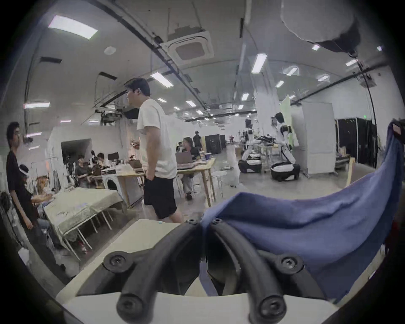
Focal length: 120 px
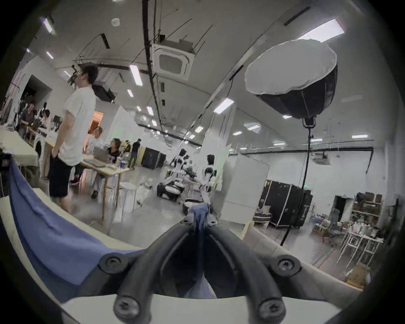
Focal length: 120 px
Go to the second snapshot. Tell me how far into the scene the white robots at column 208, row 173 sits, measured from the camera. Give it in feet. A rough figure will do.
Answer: Maybe 9 feet.
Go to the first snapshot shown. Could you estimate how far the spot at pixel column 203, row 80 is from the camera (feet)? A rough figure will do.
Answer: 20 feet.
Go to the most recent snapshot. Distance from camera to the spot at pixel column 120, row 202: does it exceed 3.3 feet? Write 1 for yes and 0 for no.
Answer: 1
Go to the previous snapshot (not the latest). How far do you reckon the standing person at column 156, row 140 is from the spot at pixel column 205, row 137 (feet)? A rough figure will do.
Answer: Best guess: 23 feet.
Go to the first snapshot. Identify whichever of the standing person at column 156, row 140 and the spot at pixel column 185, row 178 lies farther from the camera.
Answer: It would be the spot at pixel column 185, row 178.
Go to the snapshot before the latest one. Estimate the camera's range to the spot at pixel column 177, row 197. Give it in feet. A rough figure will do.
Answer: Its depth is about 8 feet.
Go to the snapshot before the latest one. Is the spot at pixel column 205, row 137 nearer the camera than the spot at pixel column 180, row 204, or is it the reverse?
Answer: The spot at pixel column 180, row 204 is closer.
